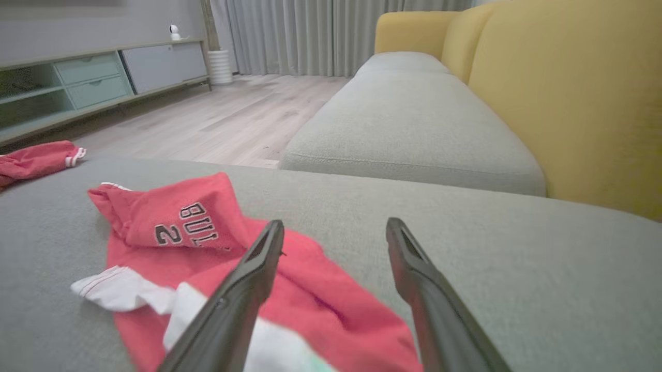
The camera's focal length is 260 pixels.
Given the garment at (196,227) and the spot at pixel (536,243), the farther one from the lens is the spot at pixel (536,243).
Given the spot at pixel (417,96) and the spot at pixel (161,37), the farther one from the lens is the spot at pixel (161,37).
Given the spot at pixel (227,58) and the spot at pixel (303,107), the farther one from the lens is the spot at pixel (227,58).
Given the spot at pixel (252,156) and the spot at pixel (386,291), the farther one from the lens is the spot at pixel (252,156).
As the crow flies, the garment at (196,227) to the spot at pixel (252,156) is 121.5 cm.
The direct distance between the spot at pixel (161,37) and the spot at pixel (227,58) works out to 68.7 cm.
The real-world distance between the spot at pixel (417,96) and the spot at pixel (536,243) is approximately 66.8 cm.
